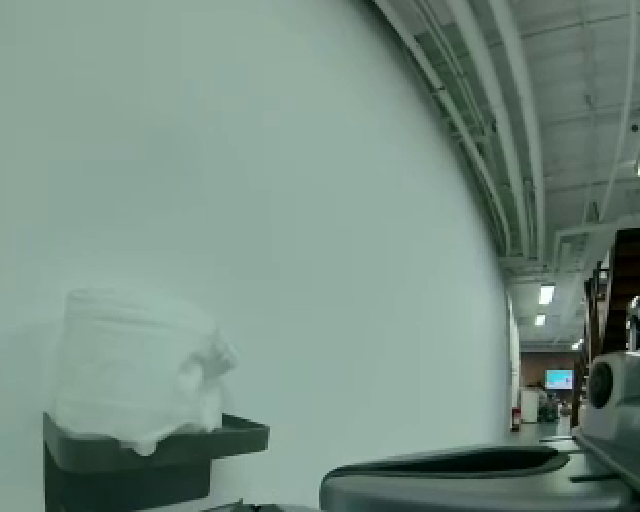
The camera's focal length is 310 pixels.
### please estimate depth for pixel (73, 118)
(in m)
0.251 meters

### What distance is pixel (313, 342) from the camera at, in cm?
46.5 centimeters

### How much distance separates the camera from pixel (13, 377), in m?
0.151 meters

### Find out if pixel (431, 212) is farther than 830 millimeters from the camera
yes

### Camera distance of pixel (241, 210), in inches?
15.9 inches

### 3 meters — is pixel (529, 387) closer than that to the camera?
no

